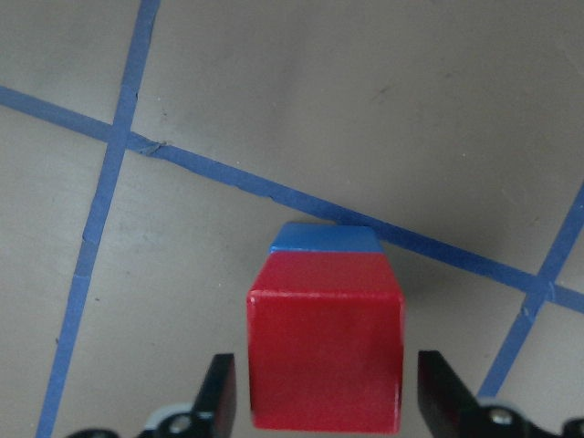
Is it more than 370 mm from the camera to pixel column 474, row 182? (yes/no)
no

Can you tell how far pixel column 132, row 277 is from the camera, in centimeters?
Estimated at 24 cm.

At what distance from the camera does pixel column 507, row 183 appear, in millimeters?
Around 213 mm.

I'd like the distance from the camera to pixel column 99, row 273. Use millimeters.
I'd say 243 mm.

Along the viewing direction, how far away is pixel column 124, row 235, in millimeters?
Roughly 237 mm.

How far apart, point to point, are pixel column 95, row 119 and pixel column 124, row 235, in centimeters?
I'd say 6 cm.

